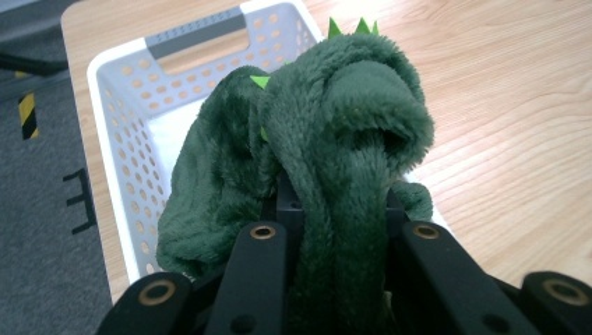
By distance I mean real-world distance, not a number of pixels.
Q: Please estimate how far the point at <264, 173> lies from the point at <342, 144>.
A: 3.2 centimeters
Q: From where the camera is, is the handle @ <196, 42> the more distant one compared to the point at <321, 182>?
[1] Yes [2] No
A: 1
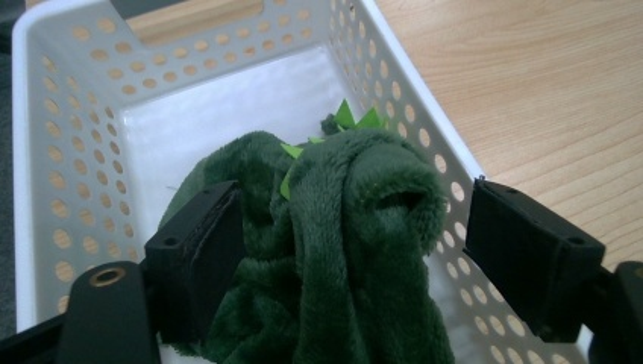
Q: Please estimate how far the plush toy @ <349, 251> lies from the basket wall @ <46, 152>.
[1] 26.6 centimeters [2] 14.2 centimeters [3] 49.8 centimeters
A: 2
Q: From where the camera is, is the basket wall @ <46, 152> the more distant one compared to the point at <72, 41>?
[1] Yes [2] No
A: 2
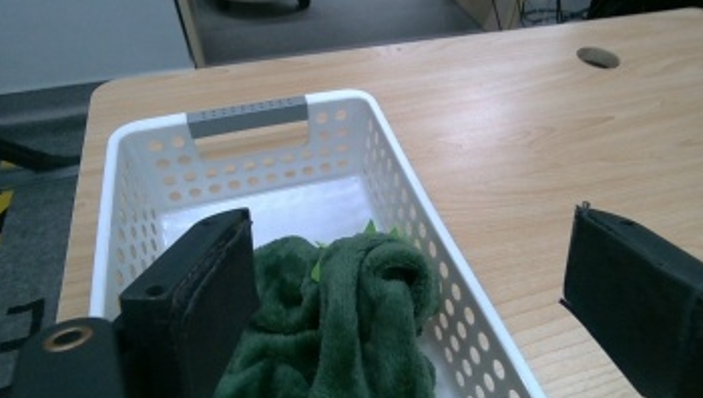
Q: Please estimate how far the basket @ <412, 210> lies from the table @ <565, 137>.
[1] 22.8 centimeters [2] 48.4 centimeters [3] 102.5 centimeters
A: 1
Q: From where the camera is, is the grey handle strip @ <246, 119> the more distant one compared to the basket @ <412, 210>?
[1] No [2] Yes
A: 2
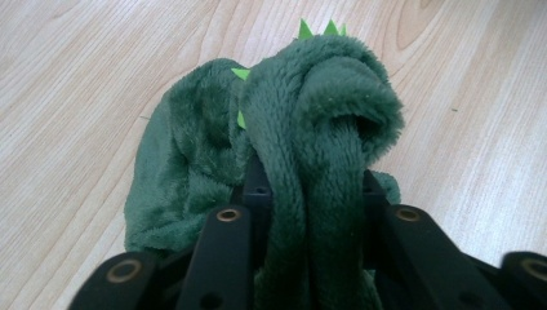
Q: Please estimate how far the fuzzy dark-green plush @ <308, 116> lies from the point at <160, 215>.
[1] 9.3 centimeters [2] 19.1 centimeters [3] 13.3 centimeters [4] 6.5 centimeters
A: 1
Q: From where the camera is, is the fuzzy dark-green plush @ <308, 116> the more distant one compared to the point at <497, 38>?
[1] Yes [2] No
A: 2
